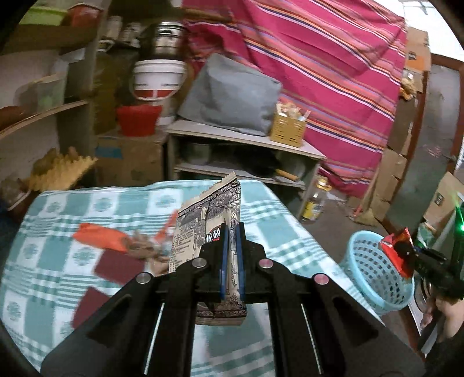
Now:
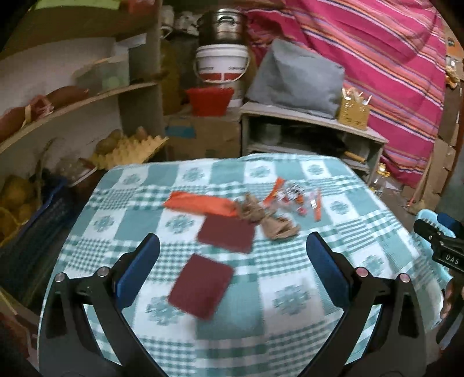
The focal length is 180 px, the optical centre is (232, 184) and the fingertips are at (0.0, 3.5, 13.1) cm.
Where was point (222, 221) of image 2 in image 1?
[115, 257]
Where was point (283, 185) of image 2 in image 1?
[177, 219]
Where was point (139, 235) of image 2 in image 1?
[53, 265]
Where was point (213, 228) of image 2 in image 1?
[108, 263]
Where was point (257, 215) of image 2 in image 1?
[144, 252]
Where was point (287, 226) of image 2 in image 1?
[168, 268]
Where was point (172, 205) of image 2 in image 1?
[79, 237]
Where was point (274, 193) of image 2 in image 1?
[166, 229]
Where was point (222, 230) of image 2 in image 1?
[115, 265]
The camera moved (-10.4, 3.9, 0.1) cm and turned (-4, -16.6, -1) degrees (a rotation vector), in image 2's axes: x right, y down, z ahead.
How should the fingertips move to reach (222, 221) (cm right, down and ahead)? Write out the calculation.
Match in image 1: (115, 257)
Lens distortion: too large to triangulate
Estimated depth ≈ 28.8 cm
Right of the camera ≈ -1.6 cm
Down from the camera ≈ 6.1 cm
Offset = (right, down, depth) − fingertips = (-1.6, 6.1, 28.8) − (0.0, 3.5, 13.1) = (-1.6, 2.6, 15.7) cm
Would closing now pinch that exact spot? no
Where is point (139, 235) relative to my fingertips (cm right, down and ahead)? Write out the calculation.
Match in image 1: (53, 265)
Lens distortion: too large to triangulate
Estimated depth ≈ 26.6 cm
Right of the camera ≈ -15.7 cm
Down from the camera ≈ 8.6 cm
Offset = (right, down, depth) − fingertips = (-15.7, 8.6, 26.6) − (0.0, 3.5, 13.1) = (-15.7, 5.1, 13.5) cm
Would closing now pinch that exact spot? no
